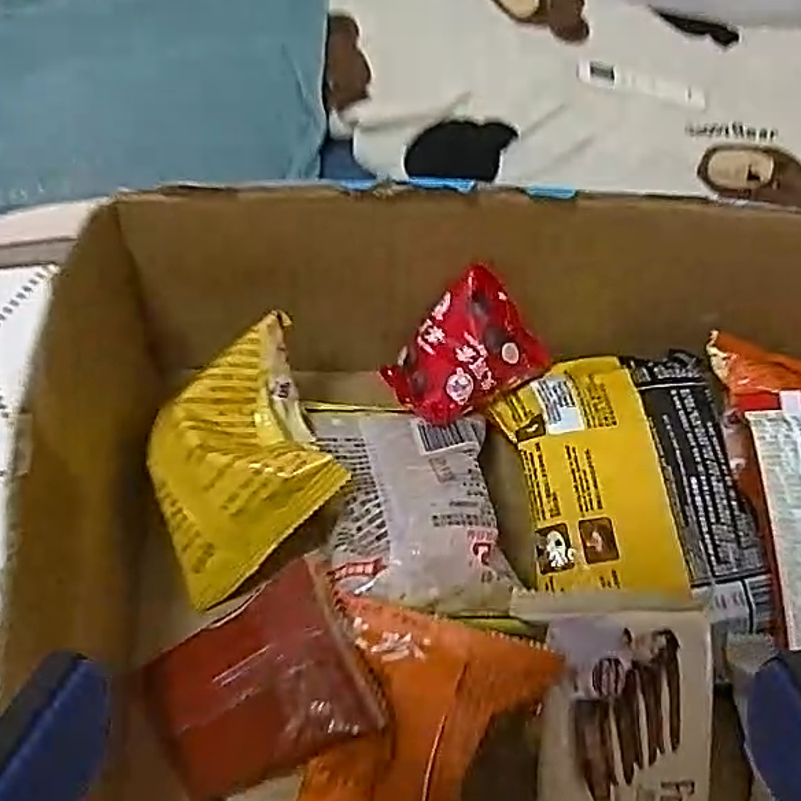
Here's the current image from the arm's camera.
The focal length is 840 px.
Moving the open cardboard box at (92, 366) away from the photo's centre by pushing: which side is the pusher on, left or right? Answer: right
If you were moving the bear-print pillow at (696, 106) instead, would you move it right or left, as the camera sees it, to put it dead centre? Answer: left
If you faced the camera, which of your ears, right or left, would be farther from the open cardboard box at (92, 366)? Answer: left
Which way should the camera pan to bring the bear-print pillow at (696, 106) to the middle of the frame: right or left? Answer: right
